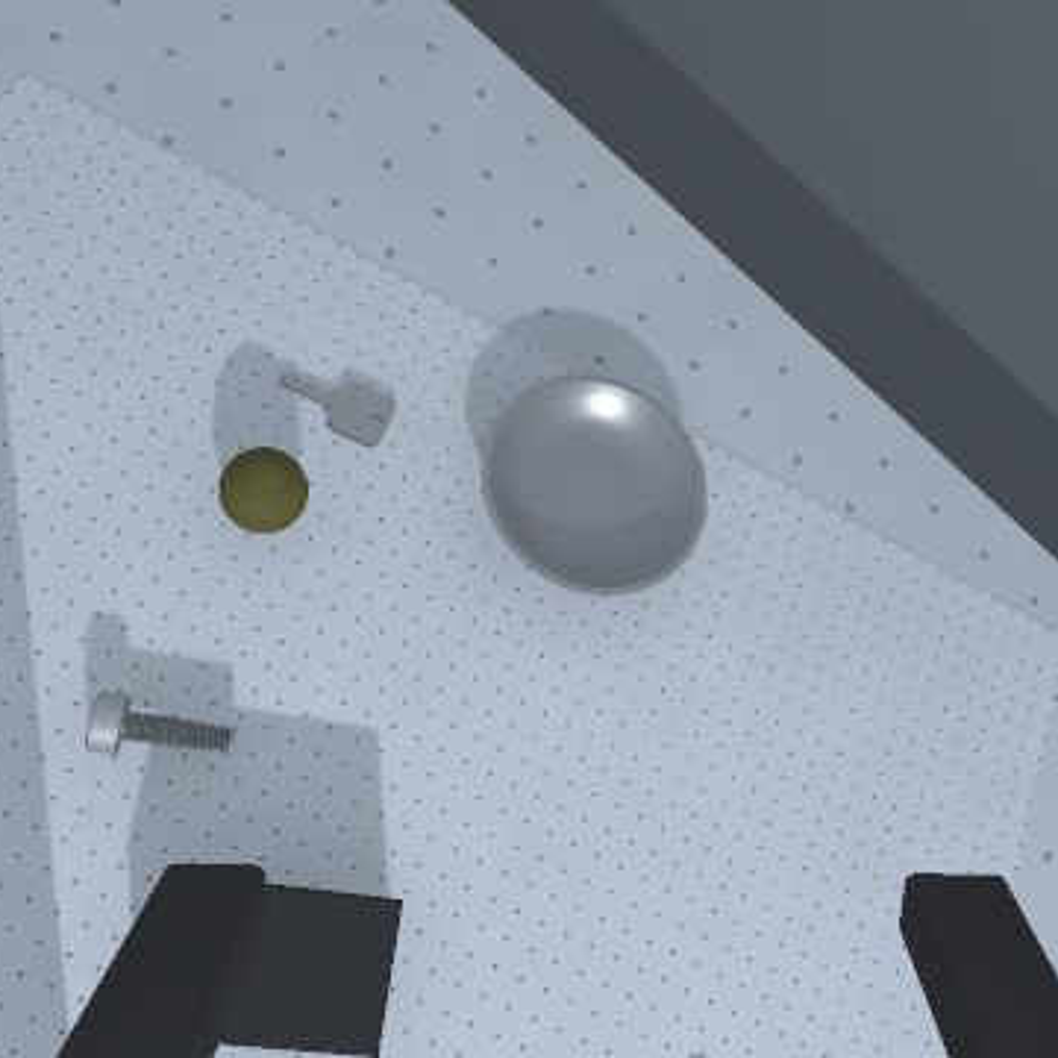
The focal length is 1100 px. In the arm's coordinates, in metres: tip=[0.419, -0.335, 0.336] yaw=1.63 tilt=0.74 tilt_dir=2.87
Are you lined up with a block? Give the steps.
Block: pixel (318, 974)
Going straight down, the gripper lands at: (349, 911)
Gap right in the image: about -0.007 m
Gap up in the image: about -0.018 m
Image right, in the arm's axes = (cos(yaw), sin(yaw)) = (cos(1.63), sin(1.63)) = (-0.059, 0.998)
Image up, in the arm's axes = (-sin(yaw), cos(yaw)) = (-0.998, -0.059)
Move = gap right * image right + gap up * image up = -0.007 * (-0.059, 0.998) + (-0.018) * (-0.998, -0.059) = (0.018, -0.006) m
Target = tip + move = (0.419, -0.335) + (0.018, -0.006) = (0.437, -0.341) m
Distance to move = sqrt(0.018^2 + (-0.006)^2) = 0.019 m
Lined up (within 0.02 m)? 0.019 < 0.02, so yes
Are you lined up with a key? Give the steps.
Key: pixel (348, 407)
Going straight down, the gripper lands at: (349, 911)
Gap right in the image: about -0.012 m
Gap up in the image: about 0.178 m
Image right, in the arm's axes = (cos(yaw), sin(yaw)) = (cos(1.63), sin(1.63)) = (-0.059, 0.998)
Image up, in the arm's axes = (-sin(yaw), cos(yaw)) = (-0.998, -0.059)
Move = gap right * image right + gap up * image up = -0.012 * (-0.059, 0.998) + 0.178 * (-0.998, -0.059) = (-0.177, -0.022) m
Target = tip + move = (0.419, -0.335) + (-0.177, -0.022) = (0.242, -0.357) m
Distance to move = sqrt((-0.177)^2 + (-0.022)^2) = 0.178 m
Lined up (within 0.02 m)? 0.178 >= 0.02, so no
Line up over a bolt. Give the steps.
Bolt: pixel (148, 727)
Going straight down, the gripper lands at: (349, 911)
Gap right in the image: about -0.065 m
Gap up in the image: about 0.054 m
Image right, in the arm's axes = (cos(yaw), sin(yaw)) = (cos(1.63), sin(1.63)) = (-0.059, 0.998)
Image up, in the arm's axes = (-sin(yaw), cos(yaw)) = (-0.998, -0.059)
Move = gap right * image right + gap up * image up = -0.065 * (-0.059, 0.998) + 0.054 * (-0.998, -0.059) = (-0.050, -0.068) m
Target = tip + move = (0.419, -0.335) + (-0.050, -0.068) = (0.369, -0.403) m
Distance to move = sqrt((-0.050)^2 + (-0.068)^2) = 0.084 m
Lined up before moving (within 0.02 m)? 0.084 >= 0.02, so no
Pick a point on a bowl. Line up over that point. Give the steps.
Bowl: pixel (595, 486)
Going straight down, the gripper lands at: (349, 911)
Gap right in the image: about 0.085 m
Gap up in the image: about 0.158 m
Image right, in the arm's axes = (cos(yaw), sin(yaw)) = (cos(1.63), sin(1.63)) = (-0.059, 0.998)
Image up, in the arm's axes = (-sin(yaw), cos(yaw)) = (-0.998, -0.059)
Move = gap right * image right + gap up * image up = 0.085 * (-0.059, 0.998) + 0.158 * (-0.998, -0.059) = (-0.163, 0.076) m
Target = tip + move = (0.419, -0.335) + (-0.163, 0.076) = (0.256, -0.259) m
Distance to move = sqrt((-0.163)^2 + 0.076^2) = 0.180 m
Lined up before moving (within 0.02 m)? 0.180 >= 0.02, so no
